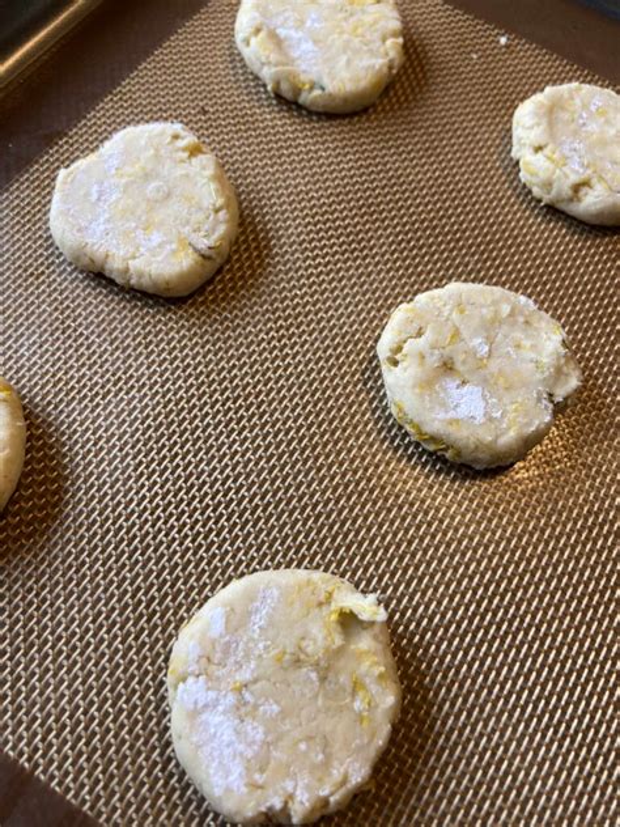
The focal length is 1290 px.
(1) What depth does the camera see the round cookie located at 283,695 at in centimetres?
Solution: 30
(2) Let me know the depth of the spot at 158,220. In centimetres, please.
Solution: 36
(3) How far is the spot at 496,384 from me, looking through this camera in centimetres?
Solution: 34
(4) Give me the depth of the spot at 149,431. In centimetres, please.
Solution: 34
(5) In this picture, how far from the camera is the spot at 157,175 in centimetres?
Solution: 37
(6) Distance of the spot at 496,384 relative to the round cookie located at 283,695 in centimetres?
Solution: 10
